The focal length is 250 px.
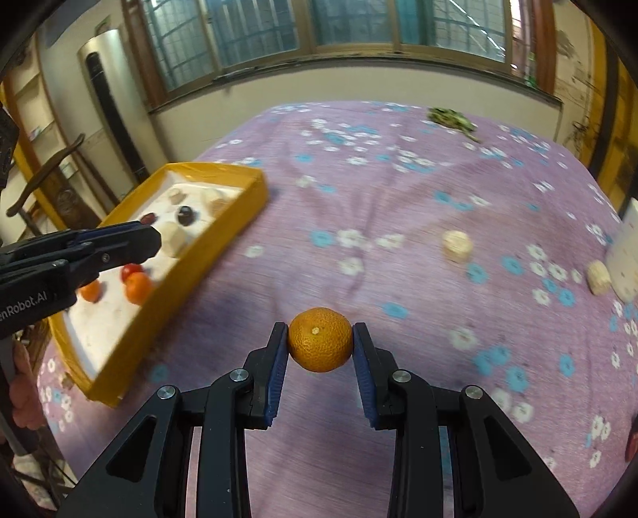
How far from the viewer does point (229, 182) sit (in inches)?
12.31

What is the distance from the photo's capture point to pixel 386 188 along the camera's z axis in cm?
27.2

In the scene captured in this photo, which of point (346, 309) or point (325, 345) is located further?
point (346, 309)

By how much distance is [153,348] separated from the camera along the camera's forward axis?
18.3 cm

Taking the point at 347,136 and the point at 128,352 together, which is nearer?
the point at 128,352

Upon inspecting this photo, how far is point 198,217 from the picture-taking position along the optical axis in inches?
11.53

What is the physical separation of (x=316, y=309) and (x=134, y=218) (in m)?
0.377

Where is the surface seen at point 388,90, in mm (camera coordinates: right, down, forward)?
(350, -858, 938)

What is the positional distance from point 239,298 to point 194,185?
9.82 inches

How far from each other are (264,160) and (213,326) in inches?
11.44

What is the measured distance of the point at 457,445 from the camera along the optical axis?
0.168 feet

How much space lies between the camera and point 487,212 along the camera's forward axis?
0.227 meters

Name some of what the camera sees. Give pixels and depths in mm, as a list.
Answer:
- tray [223,235]: 238 mm
- orange [319,344]: 101 mm

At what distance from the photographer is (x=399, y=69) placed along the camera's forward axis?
82.9 centimetres

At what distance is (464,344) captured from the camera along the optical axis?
150mm

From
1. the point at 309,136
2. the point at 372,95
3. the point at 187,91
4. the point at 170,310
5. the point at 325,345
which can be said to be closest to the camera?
the point at 325,345

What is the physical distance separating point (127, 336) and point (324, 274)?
0.181 m

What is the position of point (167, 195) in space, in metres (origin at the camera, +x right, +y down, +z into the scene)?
(-0.254, -0.119, 0.348)
